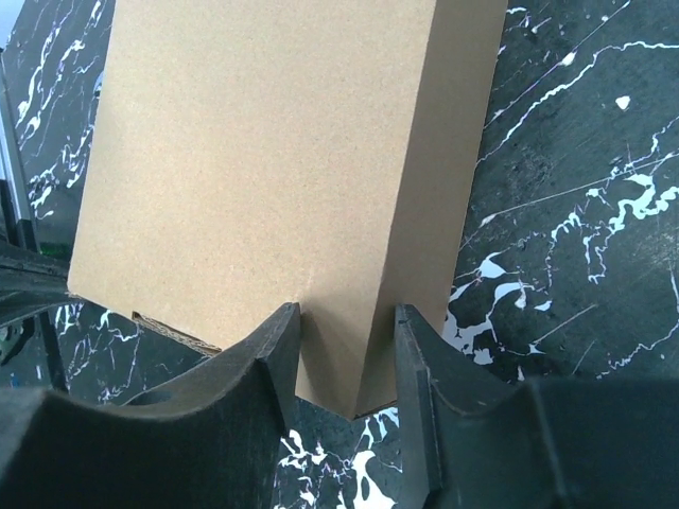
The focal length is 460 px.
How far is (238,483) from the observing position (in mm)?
75

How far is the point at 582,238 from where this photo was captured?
15.6cm

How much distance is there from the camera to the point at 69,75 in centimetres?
44.2

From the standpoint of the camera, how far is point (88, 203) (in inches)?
9.28

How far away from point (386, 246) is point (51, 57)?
19.24 inches

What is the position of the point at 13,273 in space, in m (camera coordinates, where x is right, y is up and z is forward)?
(-0.165, -0.010, 0.244)

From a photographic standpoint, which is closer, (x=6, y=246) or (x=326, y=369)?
(x=326, y=369)

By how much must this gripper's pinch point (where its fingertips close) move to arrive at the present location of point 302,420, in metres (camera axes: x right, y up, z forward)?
(-0.020, -0.063, 0.079)

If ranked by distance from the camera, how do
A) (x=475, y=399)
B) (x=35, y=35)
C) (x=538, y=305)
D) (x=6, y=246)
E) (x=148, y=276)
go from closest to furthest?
(x=475, y=399)
(x=538, y=305)
(x=148, y=276)
(x=6, y=246)
(x=35, y=35)

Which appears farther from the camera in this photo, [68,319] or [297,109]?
[68,319]

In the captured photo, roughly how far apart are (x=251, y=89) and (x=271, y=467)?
0.436 ft

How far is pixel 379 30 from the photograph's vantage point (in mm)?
146

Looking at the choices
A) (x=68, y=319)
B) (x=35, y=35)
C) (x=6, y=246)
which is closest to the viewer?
(x=6, y=246)

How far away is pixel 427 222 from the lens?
15.5cm

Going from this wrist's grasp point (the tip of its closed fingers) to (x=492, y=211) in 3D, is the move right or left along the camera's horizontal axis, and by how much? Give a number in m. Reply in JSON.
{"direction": "right", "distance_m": 0.058}

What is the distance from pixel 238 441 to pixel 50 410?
42 mm

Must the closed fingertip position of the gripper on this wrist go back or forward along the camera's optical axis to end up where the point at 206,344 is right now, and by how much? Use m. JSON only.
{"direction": "forward", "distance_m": 0.034}

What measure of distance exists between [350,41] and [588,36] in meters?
0.088

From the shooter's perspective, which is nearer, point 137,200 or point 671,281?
point 671,281

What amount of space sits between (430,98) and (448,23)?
0.025m

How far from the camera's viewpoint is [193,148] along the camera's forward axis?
0.634 feet

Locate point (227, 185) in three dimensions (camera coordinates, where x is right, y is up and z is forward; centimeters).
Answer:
(-4.2, 2.7, 18.0)

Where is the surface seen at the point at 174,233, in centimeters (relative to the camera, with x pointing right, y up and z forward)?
(-6.8, 0.9, 19.6)

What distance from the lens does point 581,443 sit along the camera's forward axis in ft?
0.098

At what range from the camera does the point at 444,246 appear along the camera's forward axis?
0.168 metres

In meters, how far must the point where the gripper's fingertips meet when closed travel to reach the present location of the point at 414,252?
0.030

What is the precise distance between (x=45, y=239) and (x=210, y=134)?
1.116 feet
